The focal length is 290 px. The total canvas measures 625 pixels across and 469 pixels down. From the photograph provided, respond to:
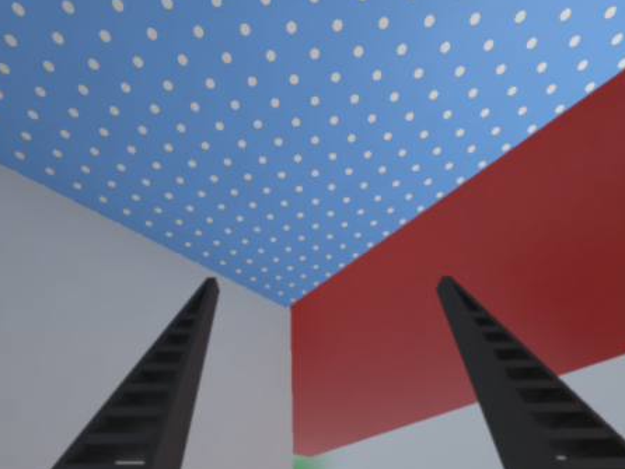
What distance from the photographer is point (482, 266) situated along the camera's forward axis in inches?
77.51

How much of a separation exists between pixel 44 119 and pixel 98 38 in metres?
0.13

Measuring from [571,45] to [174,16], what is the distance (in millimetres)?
431

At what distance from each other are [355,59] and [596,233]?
228.6 centimetres

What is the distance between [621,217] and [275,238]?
229.0 cm

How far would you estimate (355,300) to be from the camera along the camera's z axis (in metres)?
2.11

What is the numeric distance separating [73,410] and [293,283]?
0.36 meters

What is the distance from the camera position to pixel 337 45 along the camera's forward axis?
31.9 centimetres

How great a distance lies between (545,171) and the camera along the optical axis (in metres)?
1.52

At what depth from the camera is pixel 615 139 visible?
4.725 ft

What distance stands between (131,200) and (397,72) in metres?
0.40

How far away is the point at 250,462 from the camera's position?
370 mm

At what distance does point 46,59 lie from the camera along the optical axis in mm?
303

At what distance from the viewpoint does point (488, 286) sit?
2.11m

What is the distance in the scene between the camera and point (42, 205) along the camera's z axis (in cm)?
37.7

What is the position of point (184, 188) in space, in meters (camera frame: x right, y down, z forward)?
(-0.187, -0.066, 0.413)

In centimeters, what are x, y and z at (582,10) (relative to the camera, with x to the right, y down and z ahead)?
(28.2, -23.5, 31.9)

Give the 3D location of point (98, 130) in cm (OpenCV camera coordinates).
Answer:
(-26.8, -12.9, 35.3)
